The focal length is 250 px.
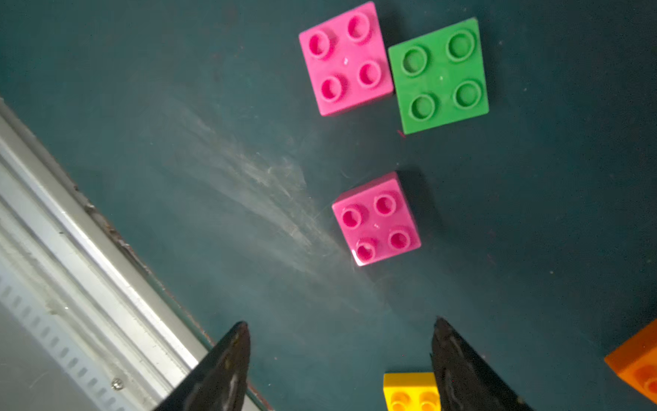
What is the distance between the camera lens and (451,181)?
0.122 metres

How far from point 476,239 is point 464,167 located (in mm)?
35

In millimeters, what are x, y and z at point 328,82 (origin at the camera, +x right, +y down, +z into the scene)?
(0, -48, 104)

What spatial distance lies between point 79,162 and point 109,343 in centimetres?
13.3

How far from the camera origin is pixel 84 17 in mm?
140

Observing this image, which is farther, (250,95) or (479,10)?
(250,95)

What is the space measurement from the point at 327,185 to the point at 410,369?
0.116m

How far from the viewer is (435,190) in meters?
0.125

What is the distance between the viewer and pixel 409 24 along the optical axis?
0.109 m

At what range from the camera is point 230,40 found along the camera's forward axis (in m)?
0.127

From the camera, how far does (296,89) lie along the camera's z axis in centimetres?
12.6

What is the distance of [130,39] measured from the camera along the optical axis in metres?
0.138

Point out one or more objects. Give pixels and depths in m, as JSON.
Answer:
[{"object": "yellow brick", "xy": [410, 397], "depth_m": 0.149}, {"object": "pink brick", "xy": [344, 58], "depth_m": 0.101}, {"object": "green brick", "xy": [438, 74], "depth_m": 0.095}]

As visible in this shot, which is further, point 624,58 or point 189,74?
point 189,74

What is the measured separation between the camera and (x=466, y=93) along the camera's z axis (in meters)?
0.094

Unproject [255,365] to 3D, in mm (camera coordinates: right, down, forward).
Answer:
(-51, 104, 180)

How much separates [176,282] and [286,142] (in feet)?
0.401
